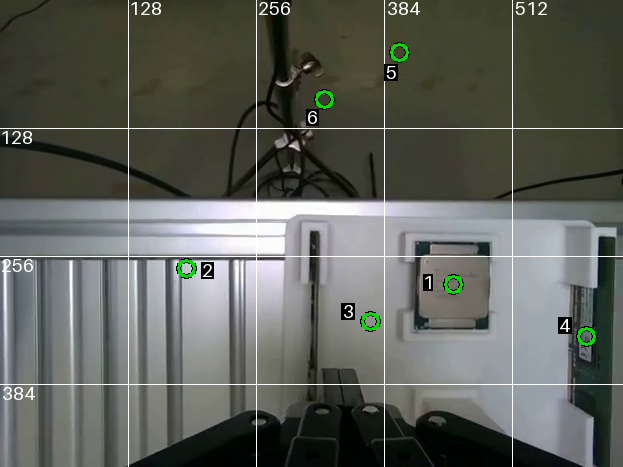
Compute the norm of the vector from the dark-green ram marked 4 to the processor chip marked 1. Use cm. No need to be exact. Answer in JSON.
{"value_cm": 9}

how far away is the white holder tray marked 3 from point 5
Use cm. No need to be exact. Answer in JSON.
{"value_cm": 109}

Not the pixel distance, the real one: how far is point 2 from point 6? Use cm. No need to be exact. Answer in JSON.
{"value_cm": 96}

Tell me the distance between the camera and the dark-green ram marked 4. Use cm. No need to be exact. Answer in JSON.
{"value_cm": 23}

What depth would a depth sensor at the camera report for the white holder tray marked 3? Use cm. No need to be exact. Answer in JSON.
{"value_cm": 24}

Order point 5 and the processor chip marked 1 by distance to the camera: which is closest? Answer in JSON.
{"value": "processor chip marked 1"}

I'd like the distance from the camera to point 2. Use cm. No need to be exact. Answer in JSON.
{"value_cm": 24}

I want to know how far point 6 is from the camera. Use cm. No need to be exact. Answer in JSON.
{"value_cm": 110}

